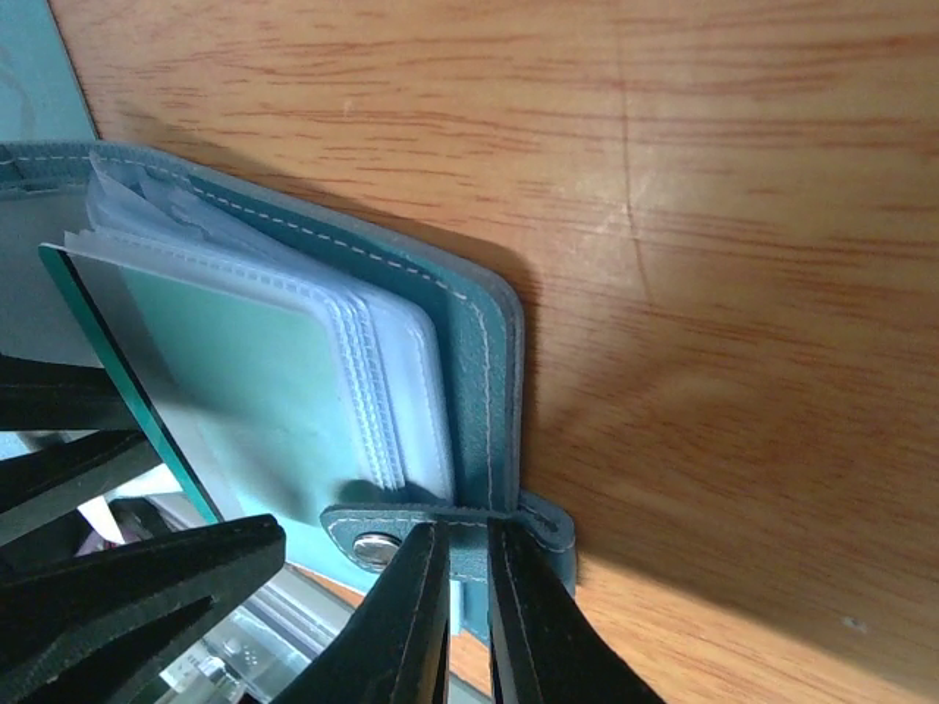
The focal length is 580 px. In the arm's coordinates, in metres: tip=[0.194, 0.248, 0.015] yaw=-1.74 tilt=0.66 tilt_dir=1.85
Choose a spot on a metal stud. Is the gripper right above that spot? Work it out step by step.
Metal stud: at (376, 549)
Where the gripper would land: (469, 552)
Gap right in the picture: about -0.014 m
Gap up in the picture: about -0.004 m
Picture right, in the arm's axes = (cos(yaw), sin(yaw)) = (cos(-1.74), sin(-1.74)) = (-0.168, -0.986)
Picture up, in the arm's axes = (-sin(yaw), cos(yaw)) = (0.986, -0.168)
Move = gap right * picture right + gap up * picture up = -0.014 * (-0.168, -0.986) + (-0.004) * (0.986, -0.168) = (-0.002, 0.014) m
Goal = tip + move = (0.194, 0.248) + (-0.002, 0.014) = (0.192, 0.262) m
Distance to move = sqrt((-0.002)^2 + 0.014^2) = 0.014 m
Lined up (within 0.02 m)? 0.014 < 0.02, so yes
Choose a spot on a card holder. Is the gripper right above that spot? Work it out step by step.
Card holder: at (486, 368)
Where the gripper would land: (469, 552)
Gap right in the picture: about 0.000 m
Gap up in the picture: about 0.040 m
Picture right, in the arm's axes = (cos(yaw), sin(yaw)) = (cos(-1.74), sin(-1.74)) = (-0.168, -0.986)
Picture up, in the arm's axes = (-sin(yaw), cos(yaw)) = (0.986, -0.168)
Move = gap right * picture right + gap up * picture up = 0.000 * (-0.168, -0.986) + 0.040 * (0.986, -0.168) = (0.039, -0.007) m
Goal = tip + move = (0.194, 0.248) + (0.039, -0.007) = (0.233, 0.241) m
Distance to move = sqrt(0.039^2 + (-0.007)^2) = 0.040 m
Lined up (within 0.02 m)? 0.040 >= 0.02, so no
